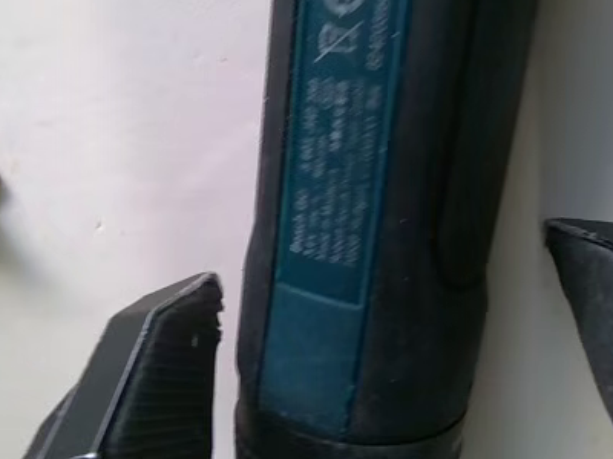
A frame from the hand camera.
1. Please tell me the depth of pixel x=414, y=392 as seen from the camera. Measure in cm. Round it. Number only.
8
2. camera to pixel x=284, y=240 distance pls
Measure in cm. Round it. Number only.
8
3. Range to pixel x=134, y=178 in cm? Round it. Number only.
12
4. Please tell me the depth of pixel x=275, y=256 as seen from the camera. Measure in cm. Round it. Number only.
8
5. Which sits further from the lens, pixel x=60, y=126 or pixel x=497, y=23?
pixel x=60, y=126
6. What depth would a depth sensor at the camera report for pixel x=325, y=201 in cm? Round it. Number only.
8
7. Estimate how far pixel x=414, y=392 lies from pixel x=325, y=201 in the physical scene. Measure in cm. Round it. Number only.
3
